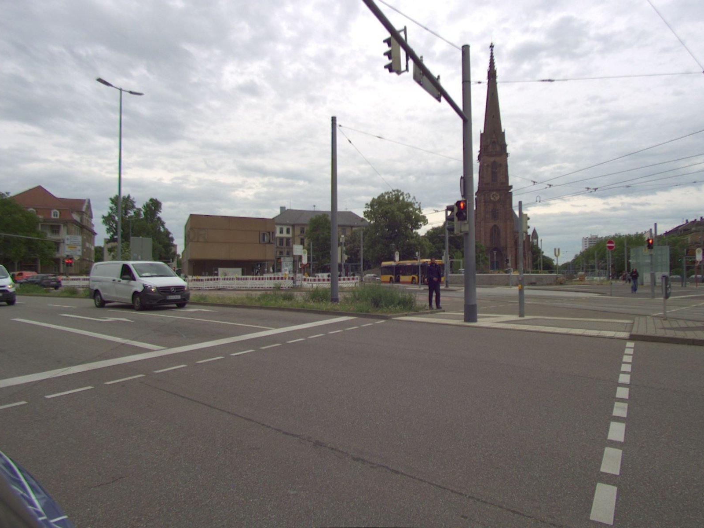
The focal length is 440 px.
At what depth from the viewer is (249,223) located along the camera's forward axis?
164 feet

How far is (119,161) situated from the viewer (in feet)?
87.1

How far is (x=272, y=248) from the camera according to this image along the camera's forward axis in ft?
167

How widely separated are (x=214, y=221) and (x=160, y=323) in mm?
38189

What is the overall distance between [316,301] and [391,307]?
155 inches

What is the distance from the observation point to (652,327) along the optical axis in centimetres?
862

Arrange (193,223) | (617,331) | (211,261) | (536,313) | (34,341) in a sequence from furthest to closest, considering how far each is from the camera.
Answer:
(211,261)
(193,223)
(536,313)
(34,341)
(617,331)

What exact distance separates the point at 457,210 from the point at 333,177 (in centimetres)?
648

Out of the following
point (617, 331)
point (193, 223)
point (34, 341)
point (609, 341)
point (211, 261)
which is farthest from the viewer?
point (211, 261)

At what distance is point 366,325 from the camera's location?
10.8m

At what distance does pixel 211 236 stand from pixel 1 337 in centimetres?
3899

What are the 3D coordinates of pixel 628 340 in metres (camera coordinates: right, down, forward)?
(5.03, 1.35, 7.77)

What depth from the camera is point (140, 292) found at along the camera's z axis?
16.9 metres

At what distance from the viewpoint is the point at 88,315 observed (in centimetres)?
1506

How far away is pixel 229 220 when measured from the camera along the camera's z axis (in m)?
49.2

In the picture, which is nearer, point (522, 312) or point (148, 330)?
point (148, 330)

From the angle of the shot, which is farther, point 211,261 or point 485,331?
point 211,261

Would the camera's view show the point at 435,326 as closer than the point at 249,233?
Yes

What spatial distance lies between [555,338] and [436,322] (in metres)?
3.34

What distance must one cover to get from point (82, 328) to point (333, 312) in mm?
6721

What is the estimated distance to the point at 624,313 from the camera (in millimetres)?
13129

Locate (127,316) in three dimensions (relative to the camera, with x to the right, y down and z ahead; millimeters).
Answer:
(-7199, 1641, 14453)

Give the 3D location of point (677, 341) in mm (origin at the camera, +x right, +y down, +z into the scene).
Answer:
(5824, 1343, 7606)
